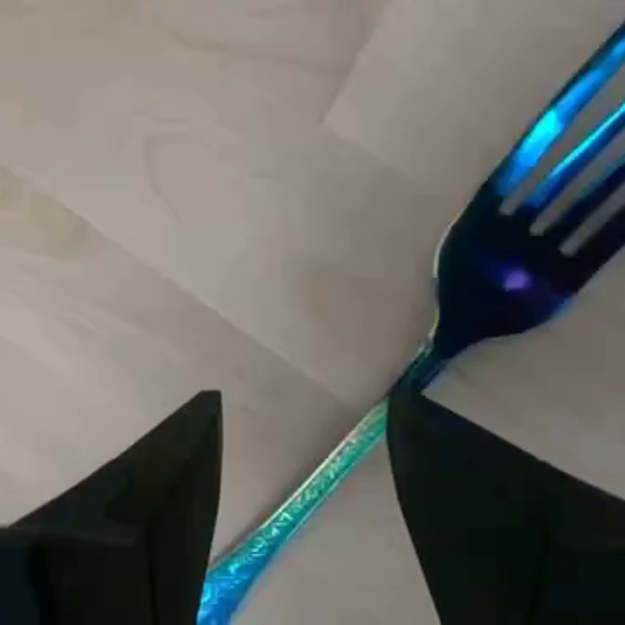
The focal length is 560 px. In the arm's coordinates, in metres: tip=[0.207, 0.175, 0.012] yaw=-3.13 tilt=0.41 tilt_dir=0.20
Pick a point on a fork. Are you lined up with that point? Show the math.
Fork: pixel (506, 261)
Where the gripper would land: (326, 365)
Gap right in the picture ≈ 0.031 m
Gap up in the picture ≈ 0.030 m
Picture right, in the arm's axes = (cos(yaw), sin(yaw)) = (cos(-3.13), sin(-3.13)) = (-1.000, -0.012)
Picture up, in the arm's axes = (-sin(yaw), cos(yaw)) = (0.012, -1.000)
Move = gap right · picture right + gap up · picture up = 0.031 · (-1.000, -0.012) + 0.030 · (0.012, -1.000) = (-0.031, -0.030) m
New position = tip + move = (0.207, 0.175) + (-0.031, -0.030) = (0.176, 0.145) m
Distance to move = √((-0.031)² + (-0.030)²) = 0.043 m
Lined up (within 0.02 m)? 0.043 ≥ 0.02, so no
